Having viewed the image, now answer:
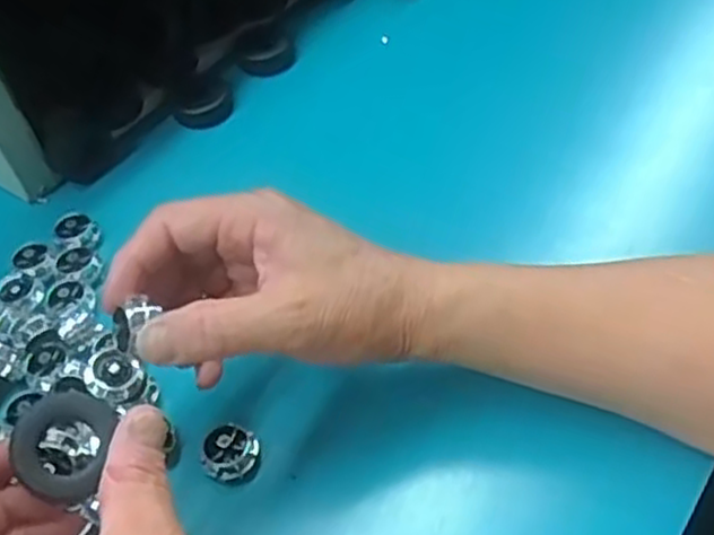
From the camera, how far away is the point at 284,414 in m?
0.375

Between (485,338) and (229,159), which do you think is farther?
(229,159)

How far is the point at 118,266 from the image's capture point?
0.335 metres

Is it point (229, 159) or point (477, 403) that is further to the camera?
point (229, 159)

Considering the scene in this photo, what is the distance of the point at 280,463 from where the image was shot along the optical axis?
36.6 cm

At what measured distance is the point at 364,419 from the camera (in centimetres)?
37.0

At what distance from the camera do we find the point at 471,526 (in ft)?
1.137

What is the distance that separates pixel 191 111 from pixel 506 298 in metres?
0.282

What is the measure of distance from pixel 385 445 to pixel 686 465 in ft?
0.405

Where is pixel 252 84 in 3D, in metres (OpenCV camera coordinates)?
(-0.070, -0.124, 0.571)

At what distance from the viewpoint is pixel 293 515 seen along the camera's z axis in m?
0.354

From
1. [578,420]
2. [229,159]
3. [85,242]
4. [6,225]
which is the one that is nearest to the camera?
[578,420]

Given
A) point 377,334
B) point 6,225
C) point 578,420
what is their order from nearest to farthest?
point 377,334
point 578,420
point 6,225

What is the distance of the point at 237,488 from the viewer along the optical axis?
14.23 inches

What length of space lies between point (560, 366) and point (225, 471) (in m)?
0.147

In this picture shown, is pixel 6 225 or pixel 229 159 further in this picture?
pixel 229 159

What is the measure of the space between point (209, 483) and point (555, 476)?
14.7cm

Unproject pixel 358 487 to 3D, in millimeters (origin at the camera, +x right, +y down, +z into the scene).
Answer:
(1, 93, 359)

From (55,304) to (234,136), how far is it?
0.200 m

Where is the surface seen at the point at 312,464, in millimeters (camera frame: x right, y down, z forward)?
(-19, 85, 365)

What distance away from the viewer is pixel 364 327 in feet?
1.054

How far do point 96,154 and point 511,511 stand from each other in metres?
0.326

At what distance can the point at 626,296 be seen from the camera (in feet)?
1.092
